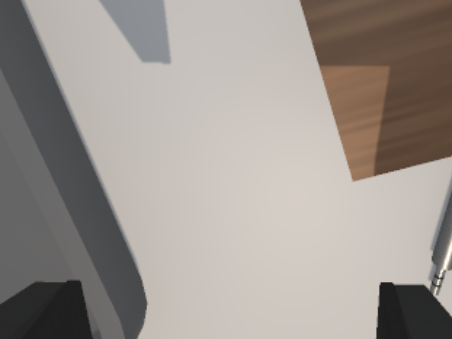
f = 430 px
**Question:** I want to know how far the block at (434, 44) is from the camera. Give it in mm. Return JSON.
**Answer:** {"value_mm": 76}

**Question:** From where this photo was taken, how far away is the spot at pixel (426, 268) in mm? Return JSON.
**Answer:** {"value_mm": 152}

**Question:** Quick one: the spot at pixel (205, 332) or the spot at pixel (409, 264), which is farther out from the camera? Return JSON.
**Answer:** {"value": "spot at pixel (205, 332)"}

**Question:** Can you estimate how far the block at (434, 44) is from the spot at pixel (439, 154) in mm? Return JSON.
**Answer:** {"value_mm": 24}

